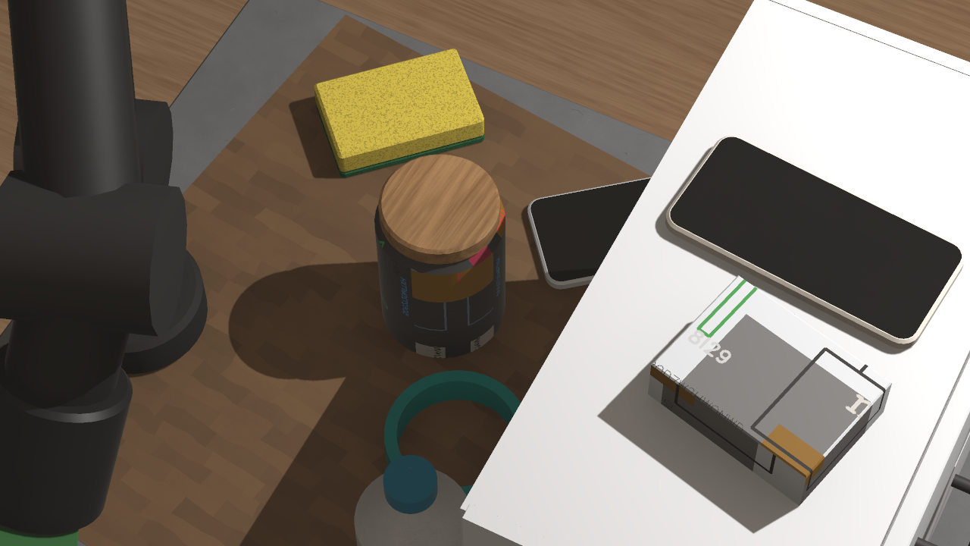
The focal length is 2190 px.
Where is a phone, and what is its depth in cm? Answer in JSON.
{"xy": [816, 241], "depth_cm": 112.9}
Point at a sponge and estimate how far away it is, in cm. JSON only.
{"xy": [398, 112], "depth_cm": 151.3}
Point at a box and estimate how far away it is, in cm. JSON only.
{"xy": [768, 389], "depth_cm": 105.5}
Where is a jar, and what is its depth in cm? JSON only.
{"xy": [441, 255], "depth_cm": 133.3}
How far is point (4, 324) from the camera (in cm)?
240.3
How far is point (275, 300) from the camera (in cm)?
146.0
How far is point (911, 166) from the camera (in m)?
1.16
